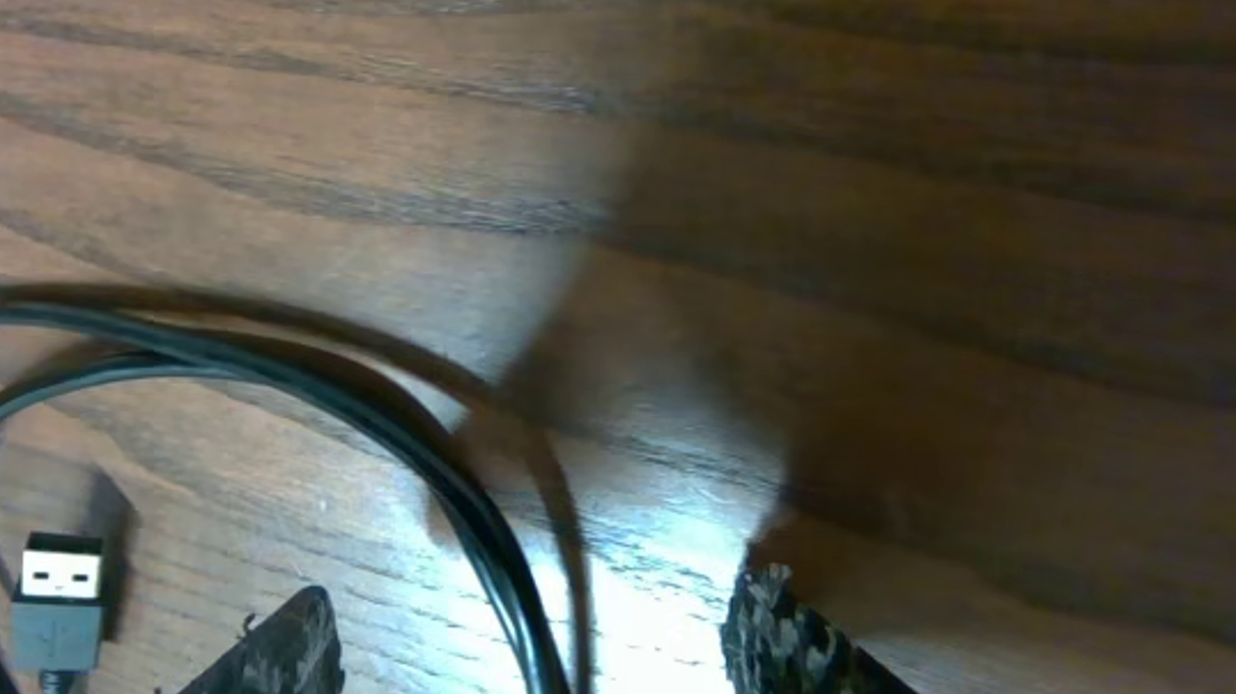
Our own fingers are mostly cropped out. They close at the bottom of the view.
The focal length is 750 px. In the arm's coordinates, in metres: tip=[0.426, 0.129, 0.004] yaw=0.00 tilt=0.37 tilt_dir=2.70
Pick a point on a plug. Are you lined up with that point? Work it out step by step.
Plug: at (58, 587)
Going straight down, the gripper lands at: (541, 611)
Error right in the picture ≈ -0.088 m
Error up in the picture ≈ -0.010 m (as if seen from straight overhead; perspective puts the point's pixel above the landing spot)
Picture right, in the arm's axes = (cos(yaw), sin(yaw)) = (cos(0.00), sin(0.00)) = (1.000, 0.000)
Picture up, in the arm's axes = (-sin(yaw), cos(yaw)) = (0.000, 1.000)
Move = error right · picture right + error up · picture up = -0.088 · (1.000, 0.000) + (-0.010) · (0.000, 1.000) = (-0.088, -0.010) m
Target = tip + move = (0.426, 0.129) + (-0.088, -0.010) = (0.338, 0.119) m
Length of the move = √((-0.088)² + (-0.010)²) = 0.089 m
Lined up (within 0.02 m)? 0.089 ≥ 0.02, so no
